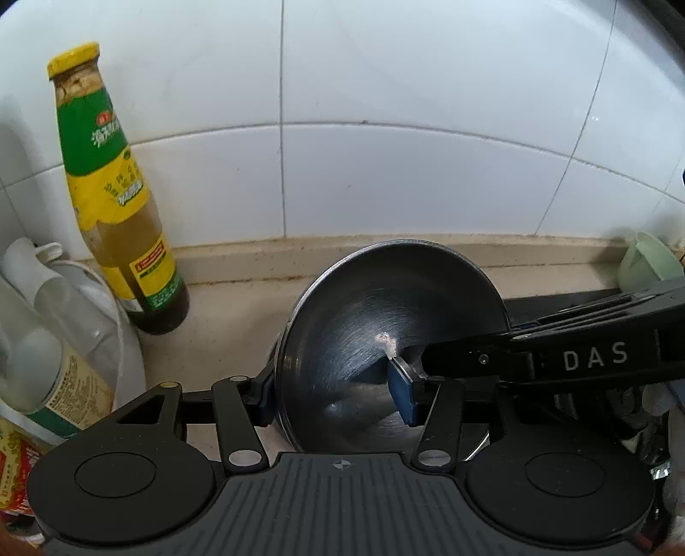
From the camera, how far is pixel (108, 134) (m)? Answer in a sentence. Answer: The camera depth at pixel (108, 134) is 0.142 m.
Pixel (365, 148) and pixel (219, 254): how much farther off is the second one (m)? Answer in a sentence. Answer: Seen from the camera, pixel (219, 254) lies further off than pixel (365, 148) by about 0.043 m.
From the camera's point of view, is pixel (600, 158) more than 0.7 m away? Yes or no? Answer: no
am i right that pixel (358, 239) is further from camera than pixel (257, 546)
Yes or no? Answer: yes
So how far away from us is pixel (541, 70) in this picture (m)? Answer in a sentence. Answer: Pixel (541, 70) is at a depth of 0.201 m.
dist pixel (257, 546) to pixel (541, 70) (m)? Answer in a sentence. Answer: The real-world distance between pixel (257, 546) and pixel (541, 70) is approximately 0.353 m.
